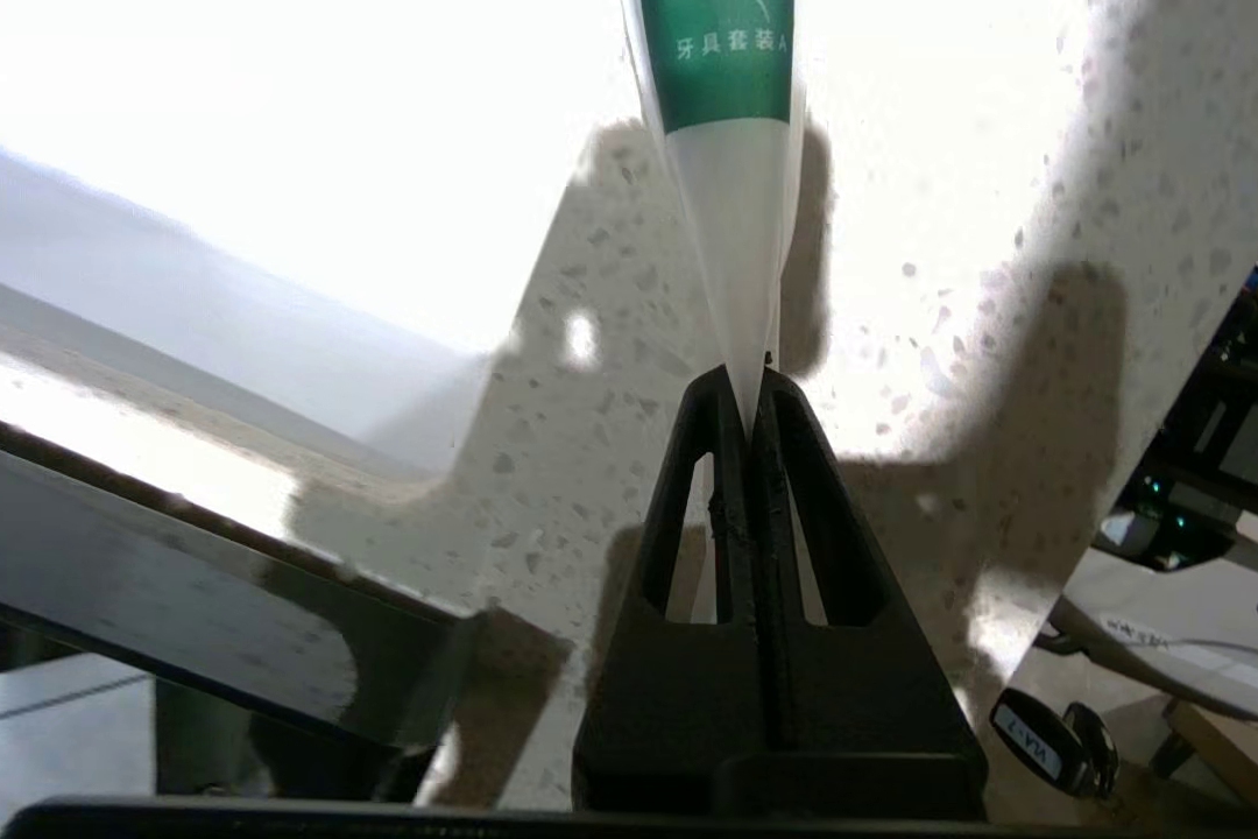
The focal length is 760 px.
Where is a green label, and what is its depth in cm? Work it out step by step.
Pixel: (716, 39)
Opposite edges: (652, 66), (791, 66)
Apparent span = 791 - 652 = 139 px
True span ≈ 2.0 cm
Depth = focal length * true span / apparent span = 760 * 2.0 / 139 = 10.9 cm
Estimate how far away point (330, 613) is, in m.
0.142
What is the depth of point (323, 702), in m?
0.120
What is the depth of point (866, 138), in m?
0.140
